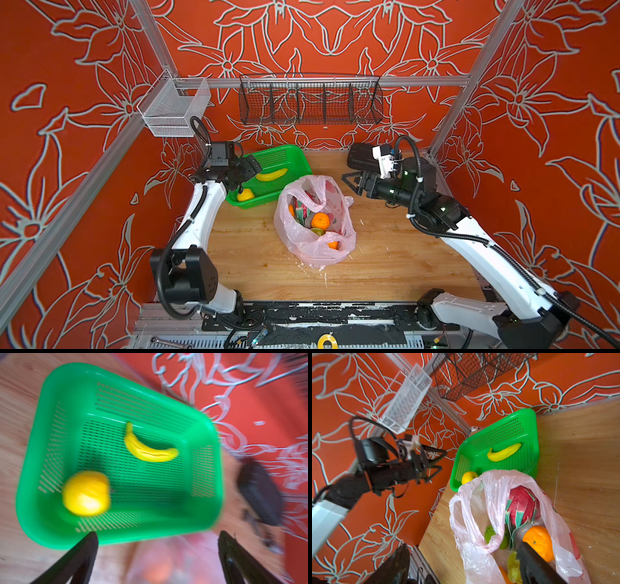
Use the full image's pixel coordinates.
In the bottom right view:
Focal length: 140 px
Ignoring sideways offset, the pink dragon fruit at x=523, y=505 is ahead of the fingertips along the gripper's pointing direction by 22 cm.
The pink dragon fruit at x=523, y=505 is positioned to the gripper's right.
